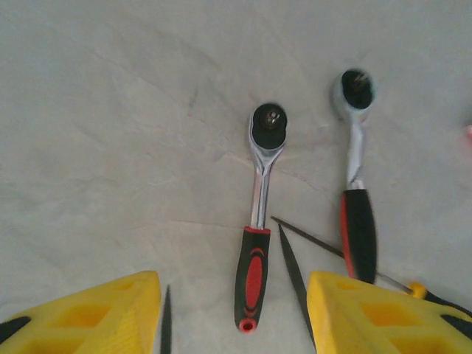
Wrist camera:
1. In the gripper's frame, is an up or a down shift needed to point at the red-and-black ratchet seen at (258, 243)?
down
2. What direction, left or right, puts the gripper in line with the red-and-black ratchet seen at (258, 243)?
right
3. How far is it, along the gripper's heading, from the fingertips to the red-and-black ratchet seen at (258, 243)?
7.7 cm
